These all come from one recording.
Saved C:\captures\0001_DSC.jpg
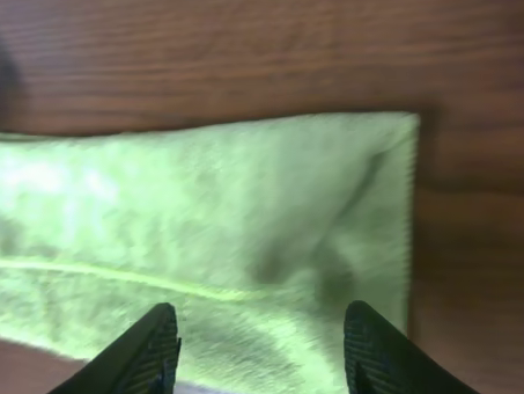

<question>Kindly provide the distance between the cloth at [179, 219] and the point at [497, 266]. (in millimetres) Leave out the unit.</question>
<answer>129</answer>
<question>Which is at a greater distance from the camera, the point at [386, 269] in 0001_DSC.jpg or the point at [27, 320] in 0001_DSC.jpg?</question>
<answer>point at [27, 320] in 0001_DSC.jpg</answer>
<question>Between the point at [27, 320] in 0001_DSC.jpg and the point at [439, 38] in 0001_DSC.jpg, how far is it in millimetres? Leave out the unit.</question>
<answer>238</answer>
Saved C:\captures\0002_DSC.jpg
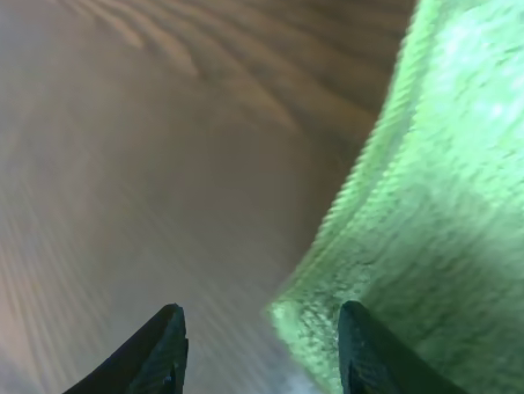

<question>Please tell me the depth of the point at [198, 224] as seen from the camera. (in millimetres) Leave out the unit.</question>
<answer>169</answer>
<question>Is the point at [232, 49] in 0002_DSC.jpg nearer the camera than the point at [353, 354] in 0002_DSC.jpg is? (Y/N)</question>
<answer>N</answer>
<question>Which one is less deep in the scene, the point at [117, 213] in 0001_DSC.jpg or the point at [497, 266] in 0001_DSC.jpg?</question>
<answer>point at [497, 266] in 0001_DSC.jpg</answer>
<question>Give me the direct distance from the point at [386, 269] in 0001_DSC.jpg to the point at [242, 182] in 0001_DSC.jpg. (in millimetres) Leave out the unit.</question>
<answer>68</answer>
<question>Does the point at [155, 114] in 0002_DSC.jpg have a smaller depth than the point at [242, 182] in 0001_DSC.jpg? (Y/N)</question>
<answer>N</answer>
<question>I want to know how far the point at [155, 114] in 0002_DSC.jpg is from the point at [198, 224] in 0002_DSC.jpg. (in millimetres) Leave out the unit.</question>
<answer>76</answer>
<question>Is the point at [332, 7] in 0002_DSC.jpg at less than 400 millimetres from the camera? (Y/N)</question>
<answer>Y</answer>
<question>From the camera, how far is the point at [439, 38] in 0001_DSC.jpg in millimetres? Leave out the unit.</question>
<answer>163</answer>
